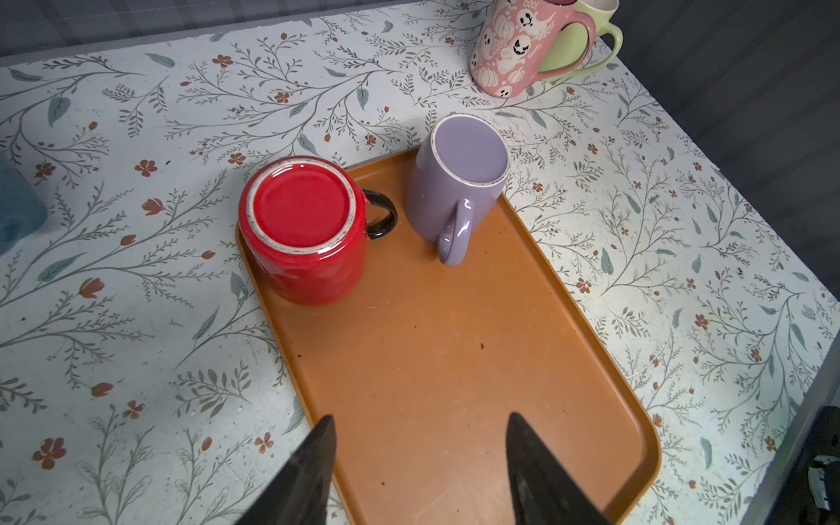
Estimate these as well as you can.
1. If the wrist rolled 180 degrees so the camera is upside down, would the purple mug at (454, 182) show up to the left or right of the red mug at (304, 232)?
left
2. To slide the purple mug at (454, 182) toward the red mug at (304, 232), which way should I push it, left or right, from the camera's view?
left
